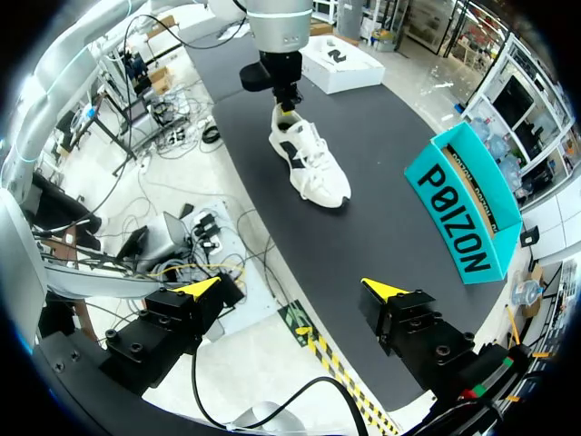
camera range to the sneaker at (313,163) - 41.2 centimetres
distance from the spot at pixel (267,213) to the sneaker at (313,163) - 15.9 centimetres
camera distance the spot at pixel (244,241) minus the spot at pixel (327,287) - 80.6 centimetres
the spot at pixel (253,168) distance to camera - 49.6 centimetres
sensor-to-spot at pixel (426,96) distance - 130.0 centimetres
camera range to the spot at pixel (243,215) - 126.0 centimetres
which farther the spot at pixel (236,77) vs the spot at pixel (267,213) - the spot at pixel (236,77)
